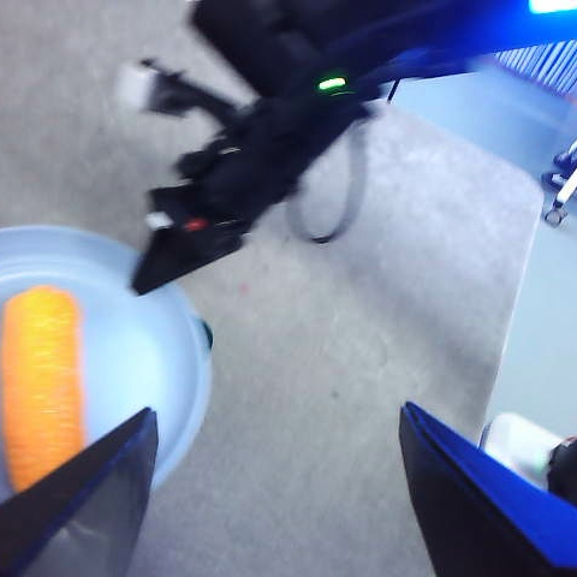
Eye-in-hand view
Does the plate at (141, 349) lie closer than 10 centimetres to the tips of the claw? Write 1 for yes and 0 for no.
0

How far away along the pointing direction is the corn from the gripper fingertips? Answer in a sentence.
The corn is 17.1 centimetres ahead.

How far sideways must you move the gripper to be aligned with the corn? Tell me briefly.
For the corn: 13.8 centimetres left.

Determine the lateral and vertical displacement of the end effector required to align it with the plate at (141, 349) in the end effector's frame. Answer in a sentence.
Move 9.8 centimetres left and 10.1 centimetres down.

